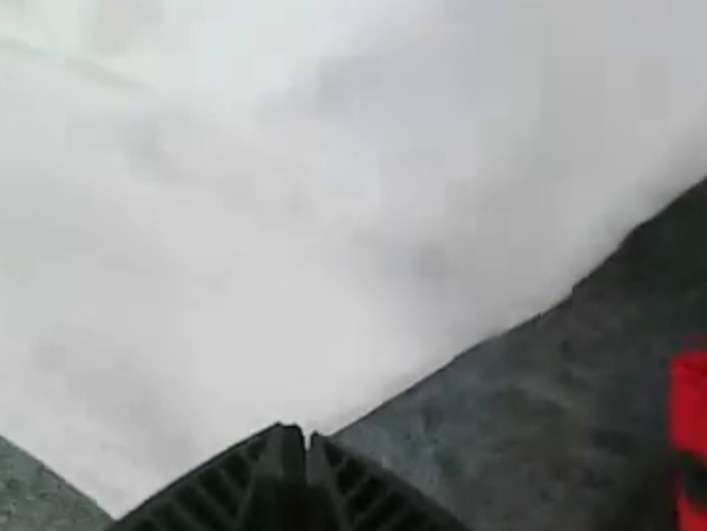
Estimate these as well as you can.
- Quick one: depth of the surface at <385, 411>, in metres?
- 0.164 m
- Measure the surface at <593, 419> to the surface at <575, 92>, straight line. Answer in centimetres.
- 6.3 cm
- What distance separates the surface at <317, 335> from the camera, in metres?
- 0.155 m
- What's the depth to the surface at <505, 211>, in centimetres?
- 13.2 cm
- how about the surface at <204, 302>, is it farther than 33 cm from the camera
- nope
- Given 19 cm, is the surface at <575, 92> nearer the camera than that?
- yep
